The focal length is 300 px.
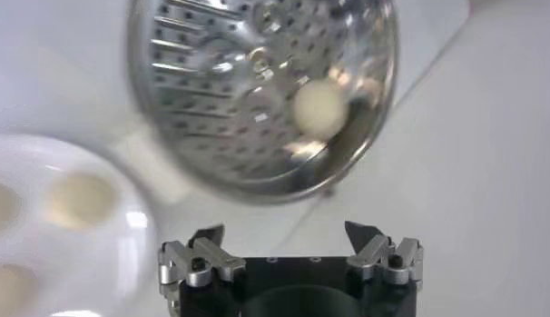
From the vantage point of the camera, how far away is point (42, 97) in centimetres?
38.8

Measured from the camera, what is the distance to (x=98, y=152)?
428 mm

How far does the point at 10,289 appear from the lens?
40.4 centimetres

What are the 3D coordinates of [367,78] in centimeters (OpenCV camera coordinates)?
(11.9, -10.3, 38.8)

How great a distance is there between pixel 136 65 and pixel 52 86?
188 mm

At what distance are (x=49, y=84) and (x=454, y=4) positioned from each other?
2.631 feet

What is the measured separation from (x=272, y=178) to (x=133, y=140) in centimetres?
16.8

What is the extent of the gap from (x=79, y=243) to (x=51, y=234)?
1.50 inches

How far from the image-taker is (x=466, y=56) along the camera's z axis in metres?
0.690

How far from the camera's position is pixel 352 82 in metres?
0.401

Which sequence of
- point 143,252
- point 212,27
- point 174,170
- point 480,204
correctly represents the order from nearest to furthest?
point 174,170
point 212,27
point 143,252
point 480,204

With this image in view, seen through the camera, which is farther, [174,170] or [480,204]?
[480,204]

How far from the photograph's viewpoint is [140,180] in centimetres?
45.6

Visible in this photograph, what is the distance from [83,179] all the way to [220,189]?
0.248 metres

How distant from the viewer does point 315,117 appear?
0.372 metres

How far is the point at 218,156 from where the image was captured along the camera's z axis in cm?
35.8

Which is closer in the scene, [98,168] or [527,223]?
[98,168]

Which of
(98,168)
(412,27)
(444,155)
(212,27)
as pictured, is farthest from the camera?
(444,155)

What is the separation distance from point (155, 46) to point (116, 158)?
21.0cm

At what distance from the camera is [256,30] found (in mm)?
348

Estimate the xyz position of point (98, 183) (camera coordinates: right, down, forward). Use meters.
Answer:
(-0.254, 0.036, 0.424)

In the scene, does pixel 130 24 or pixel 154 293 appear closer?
pixel 130 24

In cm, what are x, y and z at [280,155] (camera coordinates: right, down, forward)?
(0.7, -0.3, 38.7)
